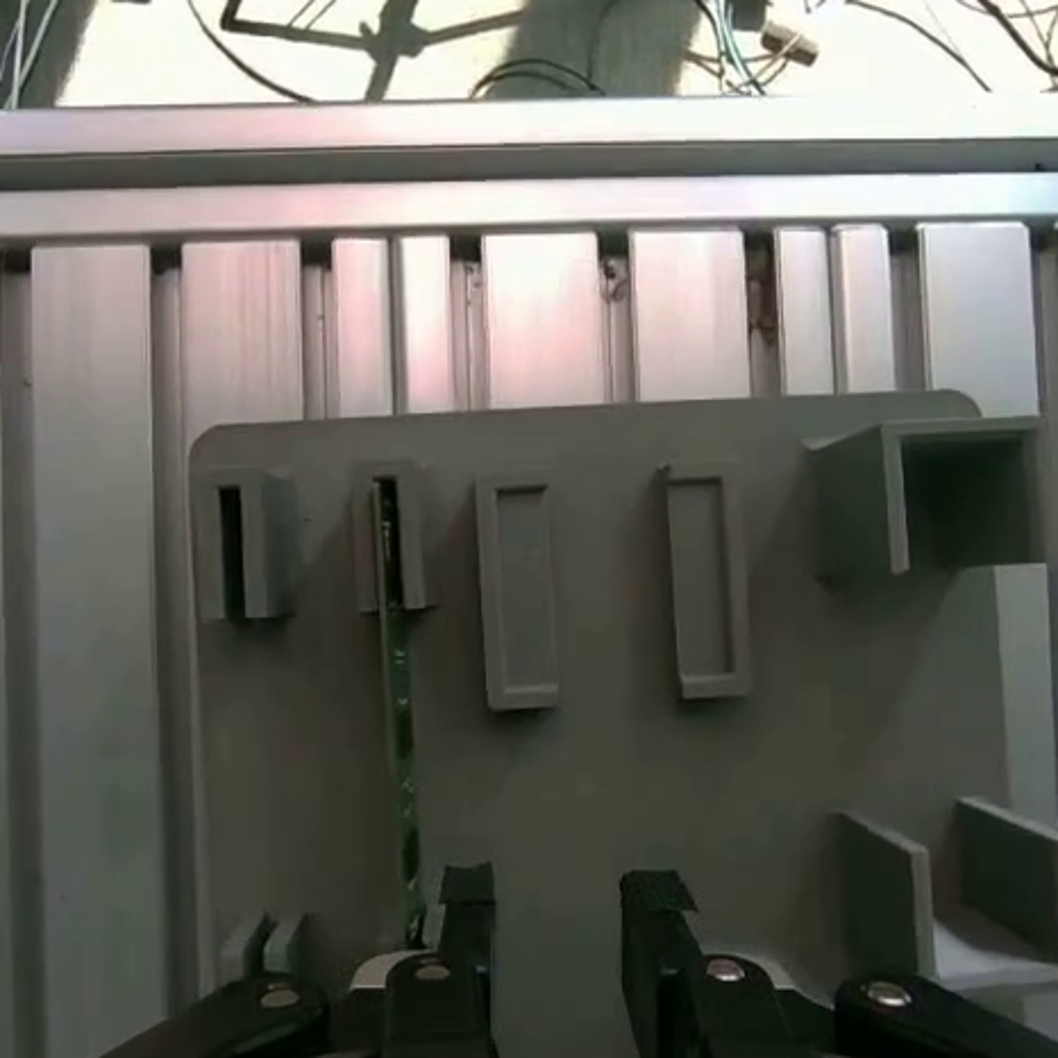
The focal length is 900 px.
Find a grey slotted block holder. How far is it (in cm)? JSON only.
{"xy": [648, 686], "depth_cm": 22.9}
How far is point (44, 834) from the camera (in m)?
0.231
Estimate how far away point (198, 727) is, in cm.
23.3
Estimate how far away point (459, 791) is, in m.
0.228
